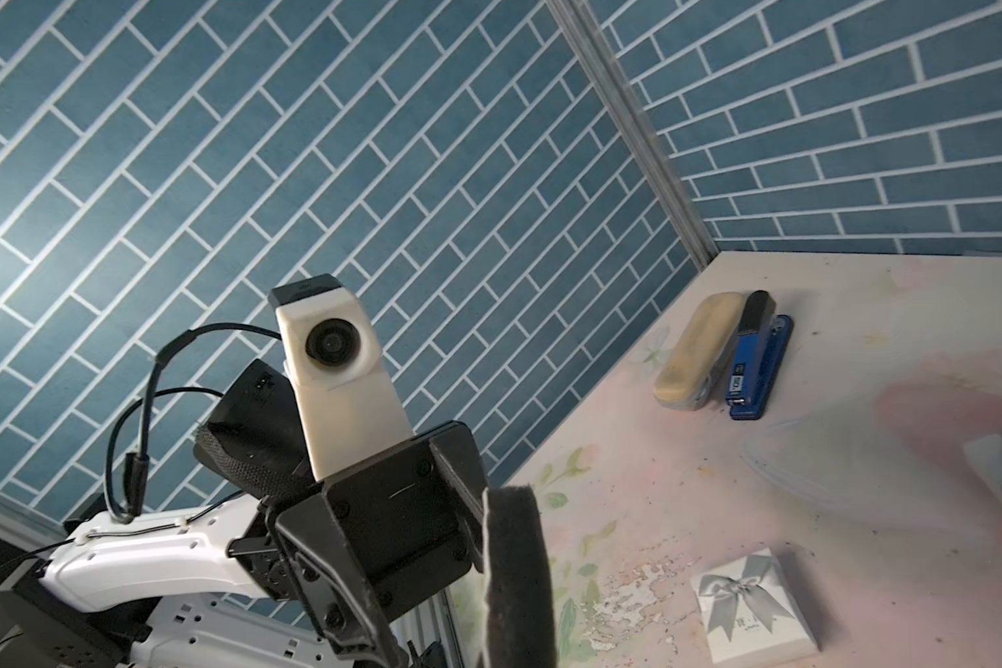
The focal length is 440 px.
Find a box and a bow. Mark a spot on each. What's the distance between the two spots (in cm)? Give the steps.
Box: at (753, 618), depth ≈ 35.2 cm
Bow: at (718, 588), depth ≈ 37.7 cm
Difference in the image plane ≈ 2.0 cm
Depth difference = 37.7 - 35.2 = 2.5 cm
Straight-line distance = sqrt(difference in the image plane^2 + depth difference^2) = sqrt(2.0^2 + 2.5^2) = 3.2 cm
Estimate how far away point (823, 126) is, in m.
0.496
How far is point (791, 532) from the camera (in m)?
0.408
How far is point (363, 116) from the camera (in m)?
0.599
